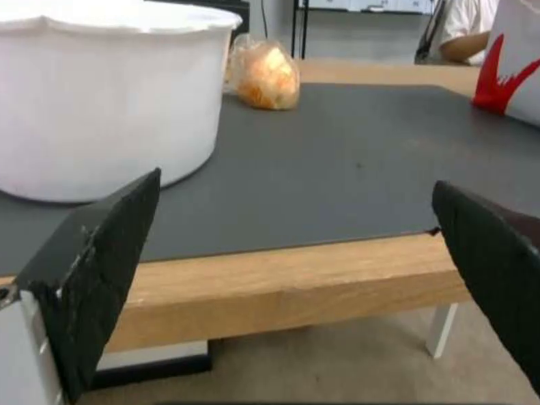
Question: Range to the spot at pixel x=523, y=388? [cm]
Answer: Roughly 119.1 centimetres.

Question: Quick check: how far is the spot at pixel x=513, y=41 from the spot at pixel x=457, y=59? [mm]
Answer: Roughly 1659 millimetres.

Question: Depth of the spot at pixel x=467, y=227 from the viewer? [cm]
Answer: Roughly 10.4 centimetres.

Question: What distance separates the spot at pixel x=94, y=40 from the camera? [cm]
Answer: Roughly 20.0 centimetres.

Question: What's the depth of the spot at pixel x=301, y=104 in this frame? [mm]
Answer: Roughly 496 millimetres.

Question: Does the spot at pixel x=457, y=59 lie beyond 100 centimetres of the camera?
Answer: Yes.

